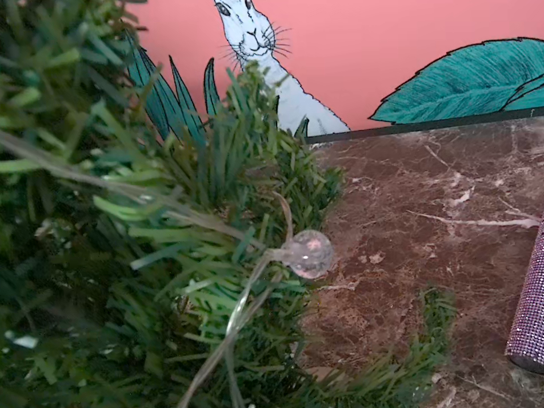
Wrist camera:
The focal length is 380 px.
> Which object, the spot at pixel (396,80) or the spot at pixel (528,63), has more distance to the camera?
The spot at pixel (396,80).
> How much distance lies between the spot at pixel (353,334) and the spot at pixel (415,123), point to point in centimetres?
Approx. 29.2 cm.
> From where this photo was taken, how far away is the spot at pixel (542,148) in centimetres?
Approx. 36.2 cm.
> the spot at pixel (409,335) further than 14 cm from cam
Yes.
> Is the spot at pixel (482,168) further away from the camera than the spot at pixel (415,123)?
No.
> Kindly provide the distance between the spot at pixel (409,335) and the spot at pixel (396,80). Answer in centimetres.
Approx. 29.7 cm.
